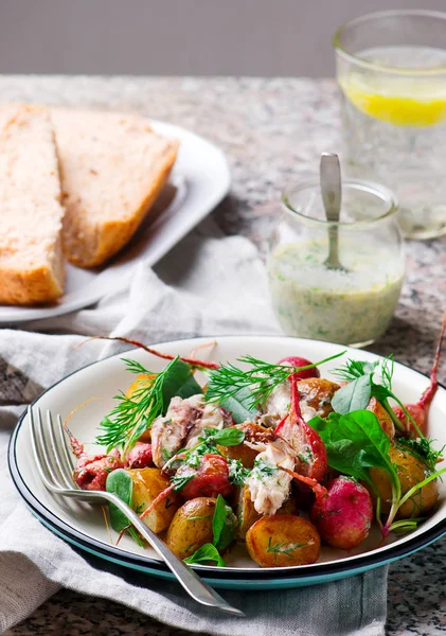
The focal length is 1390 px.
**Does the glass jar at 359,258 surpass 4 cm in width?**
Yep.

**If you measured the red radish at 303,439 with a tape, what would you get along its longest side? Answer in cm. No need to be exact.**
5 cm.

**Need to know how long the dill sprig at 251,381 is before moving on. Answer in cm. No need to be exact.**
7 cm.

